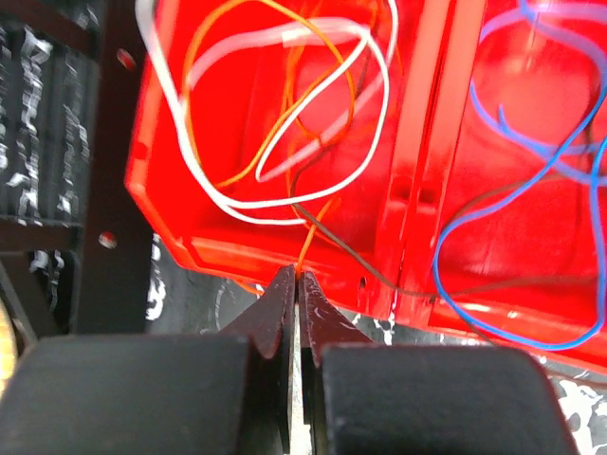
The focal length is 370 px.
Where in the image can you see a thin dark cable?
[341, 245]

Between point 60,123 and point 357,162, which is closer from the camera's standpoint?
point 357,162

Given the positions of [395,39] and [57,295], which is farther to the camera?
[57,295]

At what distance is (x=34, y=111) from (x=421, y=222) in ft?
1.017

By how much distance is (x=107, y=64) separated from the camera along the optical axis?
183 mm

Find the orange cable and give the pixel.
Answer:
(307, 241)

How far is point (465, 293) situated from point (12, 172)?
0.336m

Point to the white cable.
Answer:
[232, 204]

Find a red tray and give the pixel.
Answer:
[417, 142]

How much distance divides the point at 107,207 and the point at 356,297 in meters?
0.134

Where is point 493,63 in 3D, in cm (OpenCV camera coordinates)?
(9.8, -8.7, 18.9)

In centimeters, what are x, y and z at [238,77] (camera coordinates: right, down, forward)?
(-3.8, -8.8, 21.0)

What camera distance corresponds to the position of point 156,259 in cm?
24.9

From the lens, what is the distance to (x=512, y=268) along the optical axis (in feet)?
0.608

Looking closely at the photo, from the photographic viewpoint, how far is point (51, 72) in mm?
281

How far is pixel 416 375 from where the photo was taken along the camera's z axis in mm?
40

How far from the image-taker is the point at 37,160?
283 millimetres

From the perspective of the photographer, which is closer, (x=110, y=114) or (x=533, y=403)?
(x=533, y=403)

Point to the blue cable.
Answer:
(436, 270)

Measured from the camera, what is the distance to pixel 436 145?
12.5 cm

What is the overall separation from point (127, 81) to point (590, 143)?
0.236 meters

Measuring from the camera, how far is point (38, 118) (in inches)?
11.18
